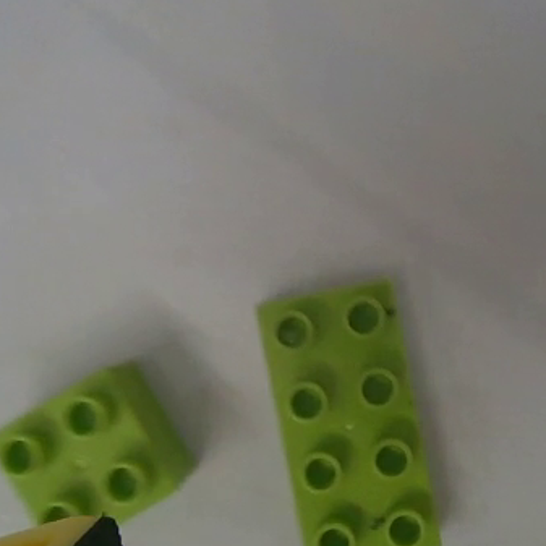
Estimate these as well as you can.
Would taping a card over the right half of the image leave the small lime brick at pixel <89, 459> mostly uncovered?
yes
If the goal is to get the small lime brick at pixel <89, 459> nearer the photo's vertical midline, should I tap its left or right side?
left
